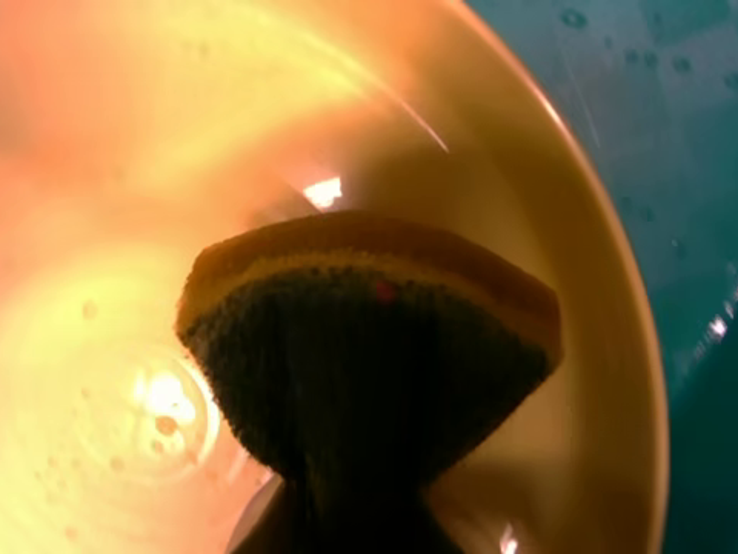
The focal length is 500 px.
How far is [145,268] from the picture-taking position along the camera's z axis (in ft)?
0.301

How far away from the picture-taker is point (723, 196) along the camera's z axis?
8.5 centimetres

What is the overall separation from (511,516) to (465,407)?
35 millimetres

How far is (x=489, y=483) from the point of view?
91 millimetres

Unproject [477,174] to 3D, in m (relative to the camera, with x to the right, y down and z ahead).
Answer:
(0.017, -0.017, 0.081)

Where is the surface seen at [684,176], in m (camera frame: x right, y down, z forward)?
(0.053, -0.017, 0.085)

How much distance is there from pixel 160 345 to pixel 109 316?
1.2cm

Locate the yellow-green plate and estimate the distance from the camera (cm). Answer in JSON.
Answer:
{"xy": [43, 231], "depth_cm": 9.5}

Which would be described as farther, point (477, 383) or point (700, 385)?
point (700, 385)

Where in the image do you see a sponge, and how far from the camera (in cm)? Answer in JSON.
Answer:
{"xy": [368, 354], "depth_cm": 6.5}

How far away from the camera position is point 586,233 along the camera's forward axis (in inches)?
3.19

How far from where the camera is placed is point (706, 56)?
0.082 m

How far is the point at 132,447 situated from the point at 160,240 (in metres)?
0.043

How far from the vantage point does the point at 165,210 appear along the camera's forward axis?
0.090 metres

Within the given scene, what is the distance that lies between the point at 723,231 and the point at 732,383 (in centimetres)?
2.6

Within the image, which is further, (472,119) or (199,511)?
(199,511)

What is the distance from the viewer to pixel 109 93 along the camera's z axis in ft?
0.291

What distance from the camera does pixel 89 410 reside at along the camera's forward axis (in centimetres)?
9.9
